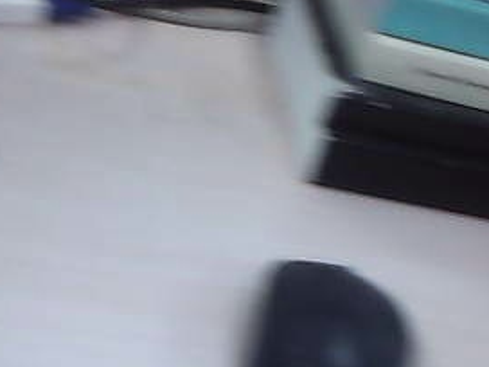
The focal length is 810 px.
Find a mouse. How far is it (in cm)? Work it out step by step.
Location: (331, 335)
Opposite edges: (251, 335), (408, 361)
Apparent size = √((408 − 251)² + (361 − 335)²) = 159 px
Physical size ≈ 5.8 cm
Distance from the camera = focal length × physical size / apparent size = 810 × 5.8 / 159 = 29.5 cm
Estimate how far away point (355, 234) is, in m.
0.417
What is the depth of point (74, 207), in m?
0.370
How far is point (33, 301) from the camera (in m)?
0.314
